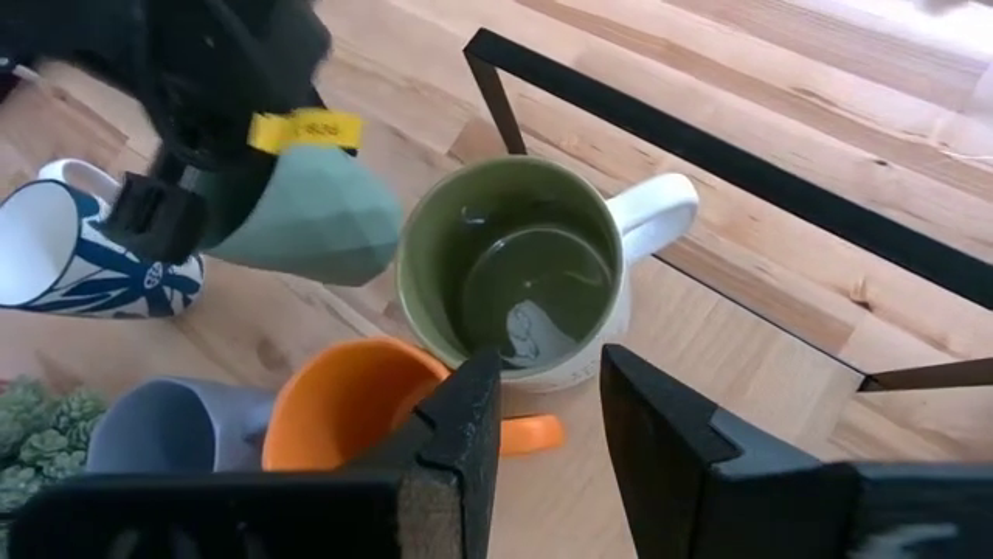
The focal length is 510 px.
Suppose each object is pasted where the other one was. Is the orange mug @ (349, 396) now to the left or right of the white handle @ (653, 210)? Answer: right
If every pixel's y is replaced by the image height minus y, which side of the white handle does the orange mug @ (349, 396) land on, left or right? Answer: left
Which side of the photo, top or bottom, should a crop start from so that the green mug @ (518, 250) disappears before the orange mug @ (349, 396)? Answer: top
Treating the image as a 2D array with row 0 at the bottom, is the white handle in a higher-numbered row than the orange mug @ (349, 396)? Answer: yes
